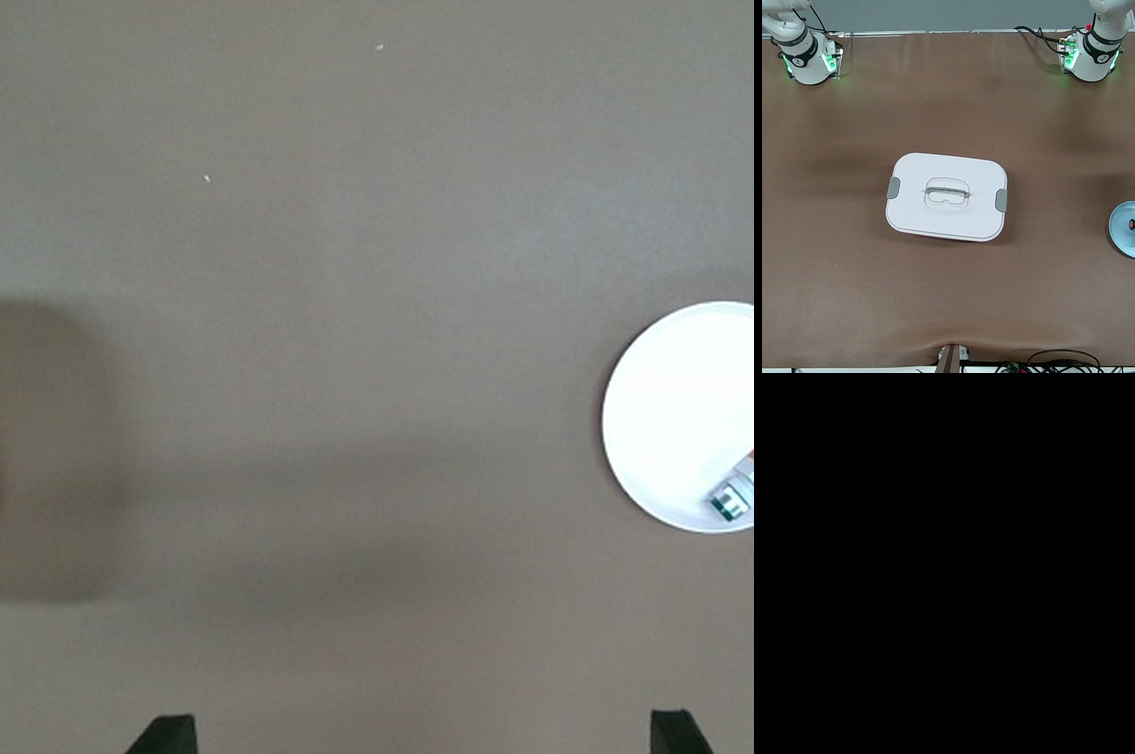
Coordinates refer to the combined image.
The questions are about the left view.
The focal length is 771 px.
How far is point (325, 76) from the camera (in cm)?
58.6
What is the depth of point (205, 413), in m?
0.626
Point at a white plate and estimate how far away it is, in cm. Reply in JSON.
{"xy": [688, 396], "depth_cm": 61.9}
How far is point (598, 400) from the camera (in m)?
0.625
